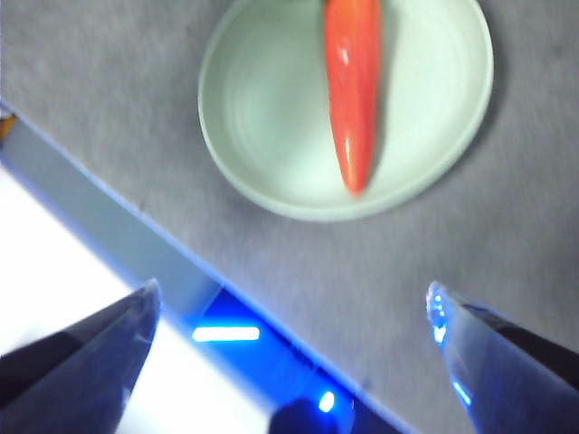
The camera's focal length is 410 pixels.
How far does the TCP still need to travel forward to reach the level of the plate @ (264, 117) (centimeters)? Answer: 20.4
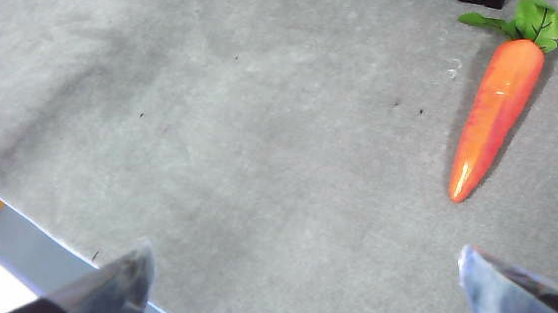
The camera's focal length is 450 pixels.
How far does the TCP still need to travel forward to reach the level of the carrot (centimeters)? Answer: 23.7
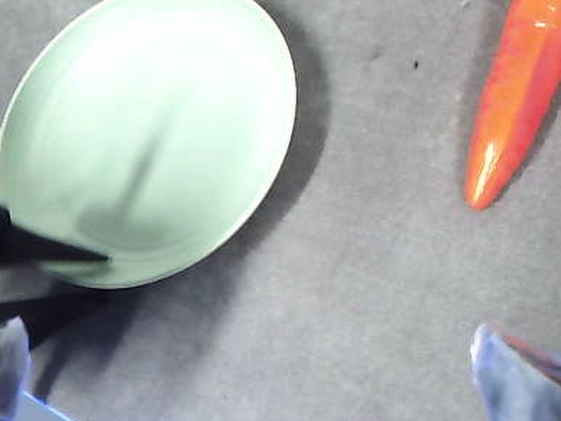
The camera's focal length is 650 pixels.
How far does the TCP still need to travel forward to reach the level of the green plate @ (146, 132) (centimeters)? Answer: 28.6
